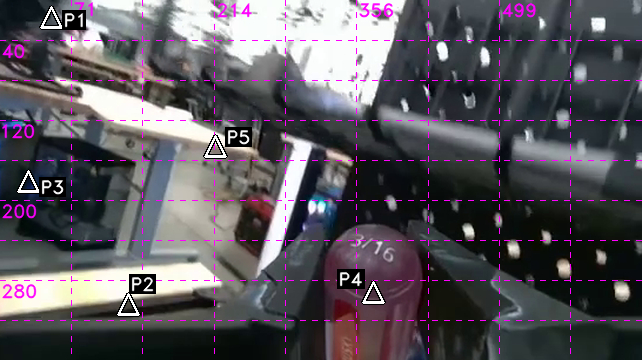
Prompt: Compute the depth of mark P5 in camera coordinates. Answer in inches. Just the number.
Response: 72.3

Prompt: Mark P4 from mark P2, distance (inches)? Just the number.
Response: 19.6

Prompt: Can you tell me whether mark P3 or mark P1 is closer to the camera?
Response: mark P1

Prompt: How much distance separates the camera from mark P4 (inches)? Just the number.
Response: 3.3

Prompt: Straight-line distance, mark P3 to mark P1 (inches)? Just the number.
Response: 79.4

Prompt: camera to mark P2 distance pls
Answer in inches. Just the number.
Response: 19.1

